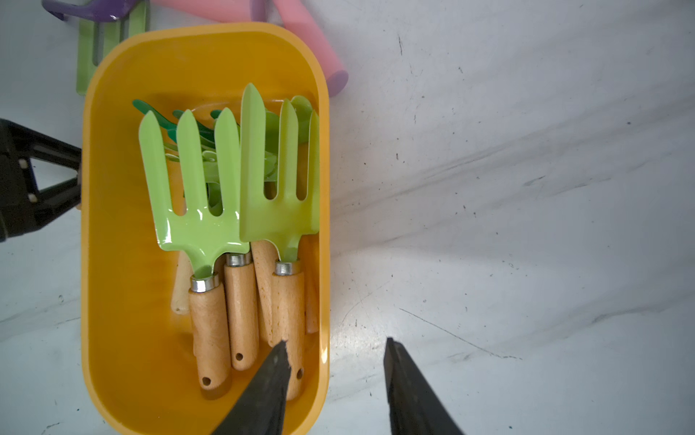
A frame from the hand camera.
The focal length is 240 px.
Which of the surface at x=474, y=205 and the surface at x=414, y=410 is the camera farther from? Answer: the surface at x=474, y=205
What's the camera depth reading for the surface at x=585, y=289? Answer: approximately 18.6 cm
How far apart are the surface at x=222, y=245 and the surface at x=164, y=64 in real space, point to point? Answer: approximately 12.6 cm
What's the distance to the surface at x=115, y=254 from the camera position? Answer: approximately 17.5 cm
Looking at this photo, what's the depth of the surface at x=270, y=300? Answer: approximately 18.1 cm
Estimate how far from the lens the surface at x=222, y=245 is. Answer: approximately 17.0 cm
